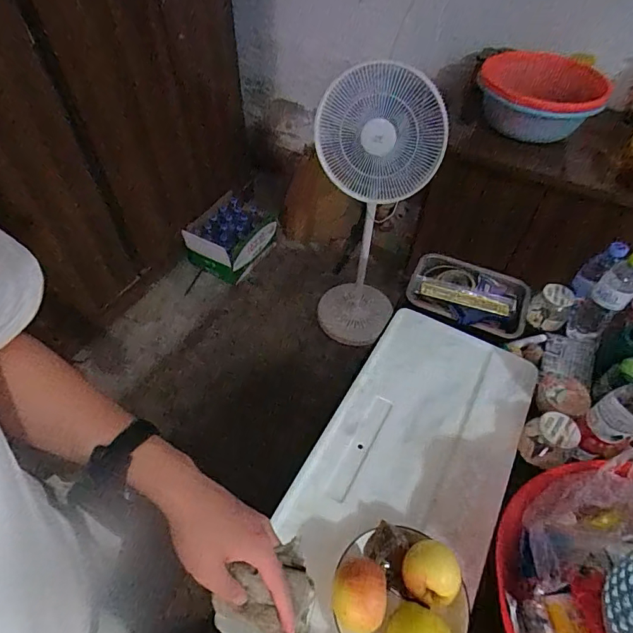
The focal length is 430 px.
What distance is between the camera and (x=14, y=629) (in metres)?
0.286

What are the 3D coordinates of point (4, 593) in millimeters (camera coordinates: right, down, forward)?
(-203, 180, 276)

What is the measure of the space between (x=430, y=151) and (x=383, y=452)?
2.801 ft

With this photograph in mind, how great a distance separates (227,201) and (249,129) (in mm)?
587

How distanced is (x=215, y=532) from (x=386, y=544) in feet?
1.015

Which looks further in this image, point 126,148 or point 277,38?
point 277,38

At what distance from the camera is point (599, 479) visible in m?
0.605

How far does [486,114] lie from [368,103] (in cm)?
42.2

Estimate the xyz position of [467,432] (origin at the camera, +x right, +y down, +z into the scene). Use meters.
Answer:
(0.262, 0.201, 0.738)

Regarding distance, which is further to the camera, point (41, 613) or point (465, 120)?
point (465, 120)

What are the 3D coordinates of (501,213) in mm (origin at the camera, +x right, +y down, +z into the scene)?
(657, -365, 1512)

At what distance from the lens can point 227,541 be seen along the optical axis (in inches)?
15.41

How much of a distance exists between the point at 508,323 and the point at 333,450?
18.49 inches

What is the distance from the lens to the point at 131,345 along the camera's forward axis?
1776 mm

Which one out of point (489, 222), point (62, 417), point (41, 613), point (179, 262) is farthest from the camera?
point (179, 262)

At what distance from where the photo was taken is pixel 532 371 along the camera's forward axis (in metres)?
0.824

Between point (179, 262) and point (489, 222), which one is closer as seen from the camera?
point (489, 222)

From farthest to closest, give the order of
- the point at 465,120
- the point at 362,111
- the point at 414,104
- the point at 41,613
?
the point at 465,120 > the point at 362,111 > the point at 414,104 > the point at 41,613

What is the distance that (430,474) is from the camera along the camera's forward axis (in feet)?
2.270

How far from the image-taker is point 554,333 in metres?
0.900

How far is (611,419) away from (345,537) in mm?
457

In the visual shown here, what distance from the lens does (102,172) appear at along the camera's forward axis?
1.506m

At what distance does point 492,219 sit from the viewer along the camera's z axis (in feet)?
5.091
